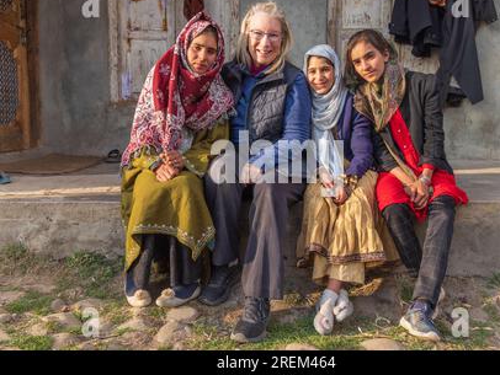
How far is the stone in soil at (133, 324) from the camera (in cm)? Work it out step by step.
Endpoints: (117, 326), (149, 327)
True size ≈ 14.6 cm
Apparent size = √((149 - 117)² + (327 - 326)²) = 32 px
Focal length ≈ 500 px
Distance = focal length · true size / apparent size = 500 · 14.6 / 32 = 228.1 cm
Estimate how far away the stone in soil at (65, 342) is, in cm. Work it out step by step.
Endpoints: (52, 341), (79, 340)
True size ≈ 11.7 cm
Apparent size = √((79 - 52)² + (341 - 340)²) = 27 px
Distance = focal length · true size / apparent size = 500 · 11.7 / 27 = 216.7 cm
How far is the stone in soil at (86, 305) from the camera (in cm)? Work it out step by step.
Endpoints: (70, 305), (102, 304)
True size ≈ 16.6 cm
Apparent size = √((102 - 70)² + (305 - 304)²) = 32 px
Distance = focal length · true size / apparent size = 500 · 16.6 / 32 = 259.4 cm
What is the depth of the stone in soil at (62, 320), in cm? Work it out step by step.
Endpoints: (46, 315), (80, 325)
True size ≈ 17.2 cm
Apparent size = √((80 - 46)² + (325 - 315)²) = 35 px
Distance = focal length · true size / apparent size = 500 · 17.2 / 35 = 245.7 cm
